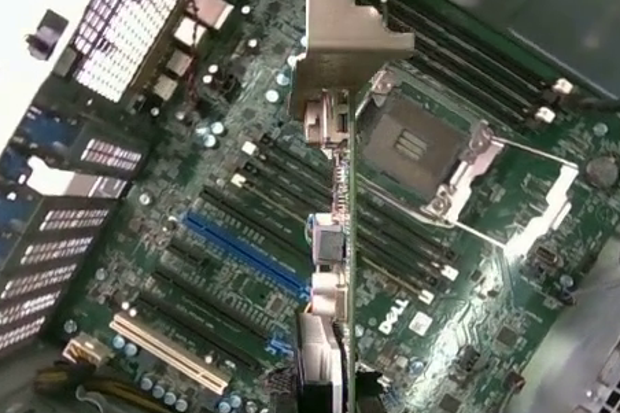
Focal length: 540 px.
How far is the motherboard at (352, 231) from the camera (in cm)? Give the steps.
Actual span: about 29.8 cm
Opposite edges: (145, 108), (539, 342)
Apparent span = sqrt((539 - 145)^2 + (342 - 108)^2) = 458 px
Depth = focal length * actual span / apparent span = 540 * 29.8 / 458 = 35.1 cm
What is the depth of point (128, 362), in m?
0.361
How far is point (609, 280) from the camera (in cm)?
35.6
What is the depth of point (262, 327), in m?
0.357
